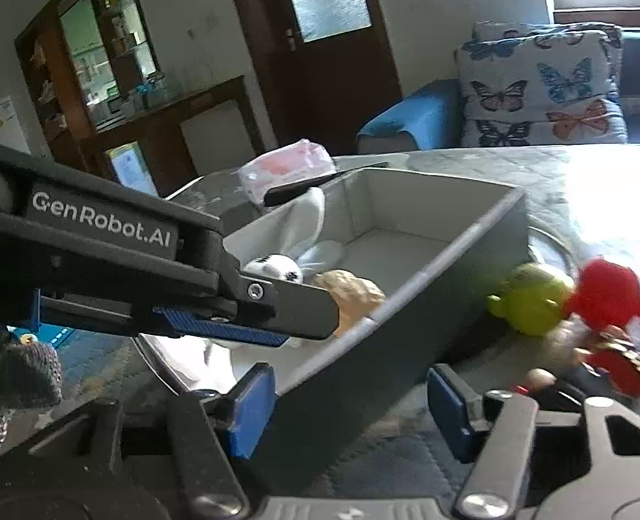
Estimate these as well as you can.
Find the distance between the spot at pixel 16,122 and the camera. Answer in centimetres. Leave out the unit.
Answer: 348
How far does the camera sit from the spot at pixel 578,48 (centimetres)? Leave out the unit.
Answer: 128
In this picture, how far from the camera is the spot at pixel 141,391 (centimetres)? Leave out the unit.
Answer: 35
Along the viewing direction, how far away is the spot at pixel 423,21 (centimetres)? Leave out the unit.
Answer: 183
Estimate the camera's range to the spot at pixel 193,424. Answer in centimetres. Leave out the unit.
Answer: 8
How far does the spot at pixel 469,48 sit from the spot at pixel 16,122 (centimetres)? Leave out the unit.
Answer: 399
